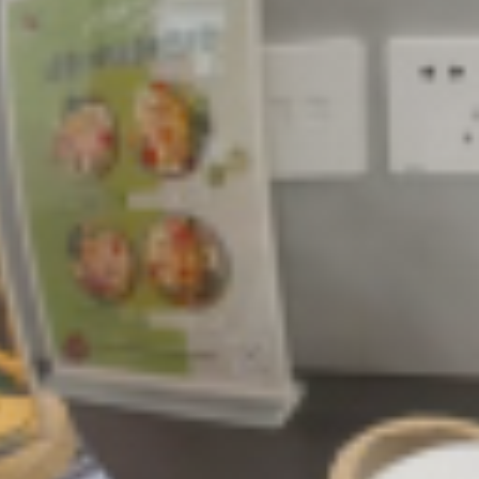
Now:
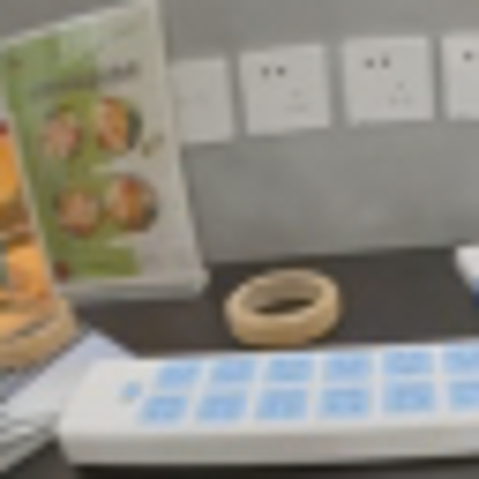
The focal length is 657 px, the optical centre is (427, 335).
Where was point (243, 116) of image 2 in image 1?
[385, 139]
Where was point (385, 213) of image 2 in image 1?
out of view
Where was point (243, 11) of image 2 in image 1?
out of view
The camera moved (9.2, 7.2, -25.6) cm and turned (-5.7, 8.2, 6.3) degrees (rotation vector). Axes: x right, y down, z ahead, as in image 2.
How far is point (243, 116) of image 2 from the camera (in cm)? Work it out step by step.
In image 1: (385, 139)
Lens distortion: too large to triangulate
Estimated depth ≈ 62.9 cm
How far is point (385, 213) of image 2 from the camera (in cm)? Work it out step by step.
In image 1: out of view, so can't triangulate
Estimated depth ≈ 69.6 cm
